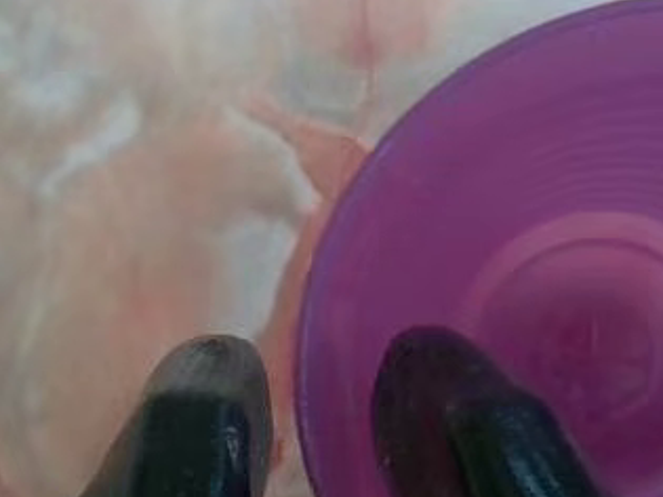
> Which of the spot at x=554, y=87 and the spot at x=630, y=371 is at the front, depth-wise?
the spot at x=554, y=87
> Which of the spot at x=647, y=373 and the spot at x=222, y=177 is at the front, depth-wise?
the spot at x=647, y=373
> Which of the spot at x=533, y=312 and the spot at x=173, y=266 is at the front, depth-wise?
the spot at x=533, y=312
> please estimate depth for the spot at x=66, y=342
approx. 18.2 centimeters
